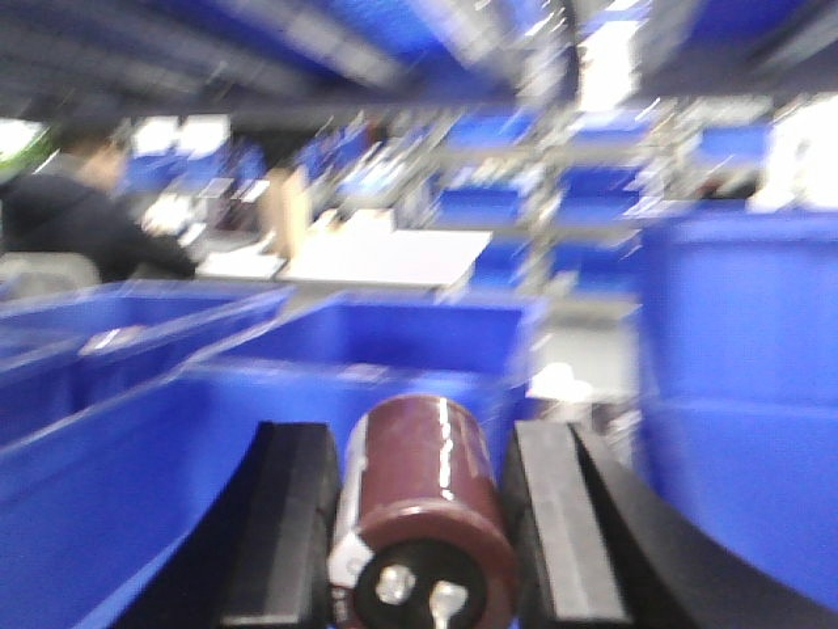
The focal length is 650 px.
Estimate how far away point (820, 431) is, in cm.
47.6
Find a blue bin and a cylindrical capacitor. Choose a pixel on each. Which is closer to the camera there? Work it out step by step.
Blue bin: at (749, 471), depth ≈ 49.3 cm
Cylindrical capacitor: at (423, 557), depth ≈ 10.0 cm
Comparison: 10.0 < 49.3
Closer: cylindrical capacitor
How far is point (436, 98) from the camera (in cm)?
90.0
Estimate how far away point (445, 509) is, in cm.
10.1
